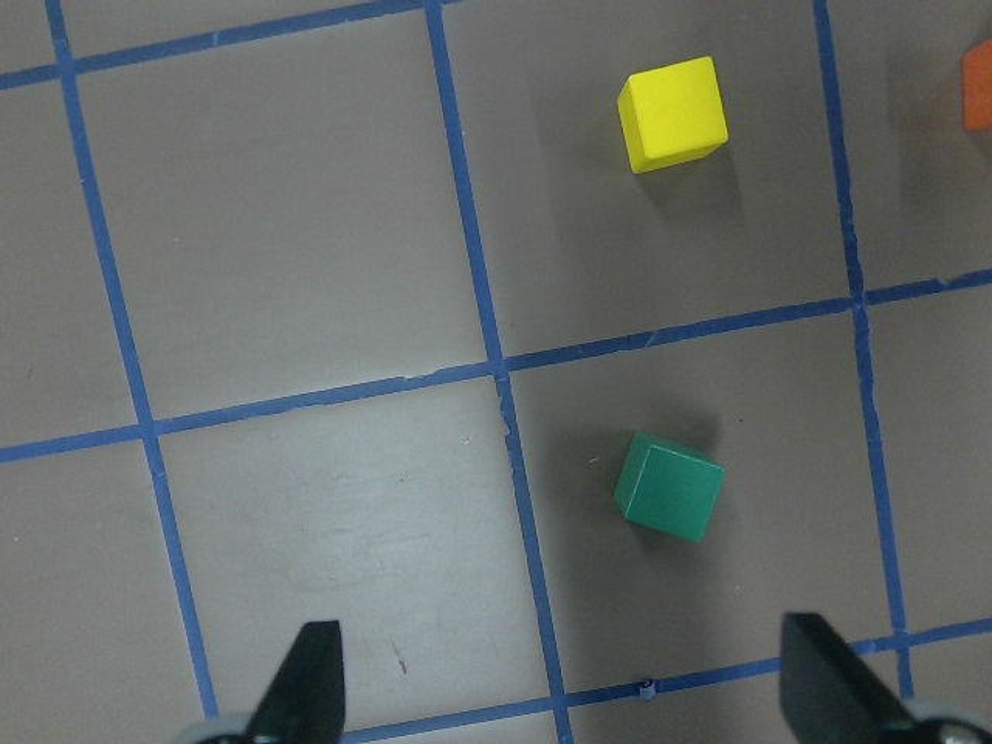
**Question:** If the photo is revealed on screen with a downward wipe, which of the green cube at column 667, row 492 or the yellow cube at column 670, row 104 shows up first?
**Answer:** The yellow cube.

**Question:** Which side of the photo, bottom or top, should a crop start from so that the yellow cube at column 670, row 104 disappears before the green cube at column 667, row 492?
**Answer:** Top.

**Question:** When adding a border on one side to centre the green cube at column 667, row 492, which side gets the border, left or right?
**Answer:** Right.

